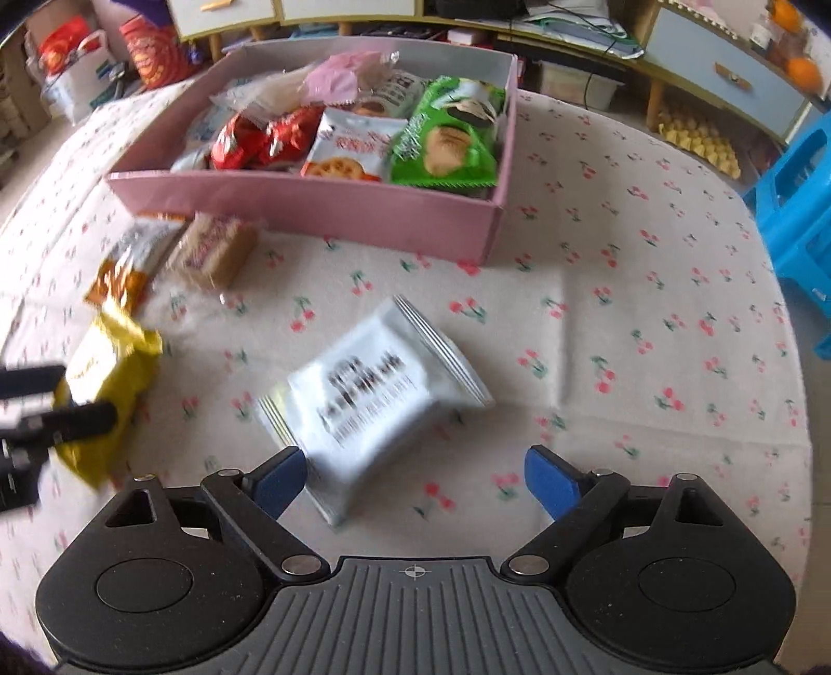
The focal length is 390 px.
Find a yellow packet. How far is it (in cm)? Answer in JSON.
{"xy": [114, 364], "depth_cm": 14.6}
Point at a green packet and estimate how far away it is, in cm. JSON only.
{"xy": [445, 144], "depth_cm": 18.3}
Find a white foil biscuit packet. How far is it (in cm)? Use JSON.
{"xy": [393, 376], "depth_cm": 15.4}
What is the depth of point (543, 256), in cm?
20.2
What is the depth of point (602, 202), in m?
0.22
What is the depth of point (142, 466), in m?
0.15
